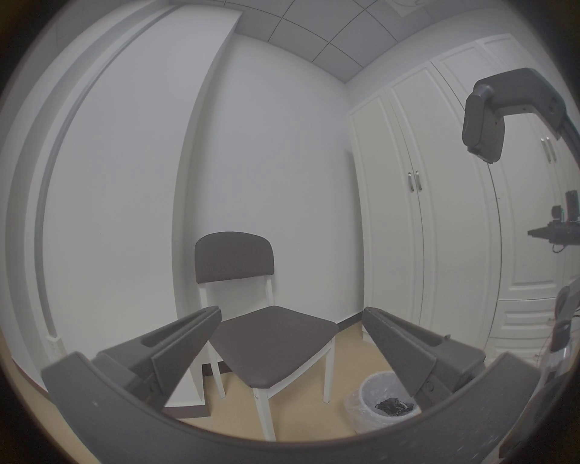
- For this image, determine the depth of the spot at pixel column 259, row 375. Report lengths in inches.
- 10.9 inches
- The spot at pixel column 391, row 282 — depth (inches)?
- 31.9 inches
- What's the as-the-crow-flies distance from the spot at pixel column 169, row 140 to the spot at pixel column 391, row 282 (inches)?
- 50.5 inches
- The spot at pixel column 225, row 142 vs the spot at pixel column 169, row 140, which is nearer the lens?
- the spot at pixel column 169, row 140
- What's nearer the camera in this picture, the spot at pixel column 359, row 343 or the spot at pixel column 378, row 108?
- the spot at pixel column 378, row 108
